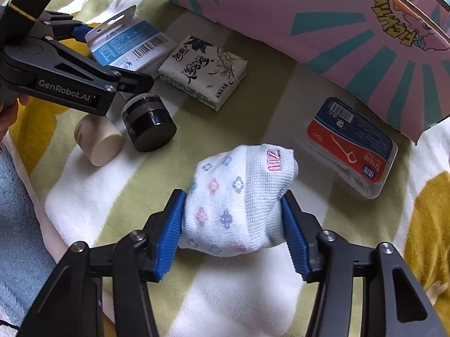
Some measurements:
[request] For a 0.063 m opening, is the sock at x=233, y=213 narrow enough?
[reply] Yes.
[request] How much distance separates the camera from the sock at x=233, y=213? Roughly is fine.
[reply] Roughly 9 cm.
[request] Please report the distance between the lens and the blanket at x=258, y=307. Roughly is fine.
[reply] I'd say 10 cm.
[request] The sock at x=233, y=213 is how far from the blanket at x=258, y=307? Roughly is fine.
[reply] Looks like 7 cm.
